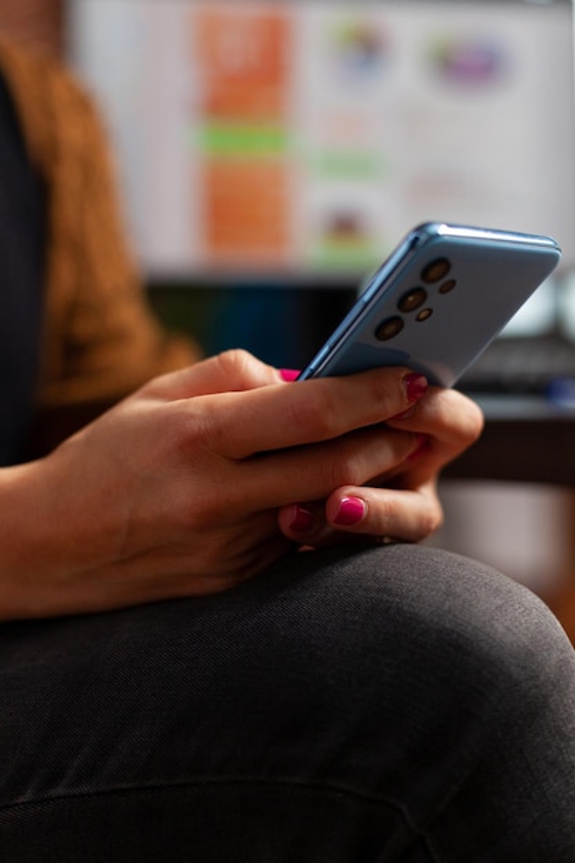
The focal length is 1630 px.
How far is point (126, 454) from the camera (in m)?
0.552
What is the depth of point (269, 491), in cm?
53.7
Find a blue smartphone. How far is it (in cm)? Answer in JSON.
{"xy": [439, 302], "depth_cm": 52.4}
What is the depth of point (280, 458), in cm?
53.9
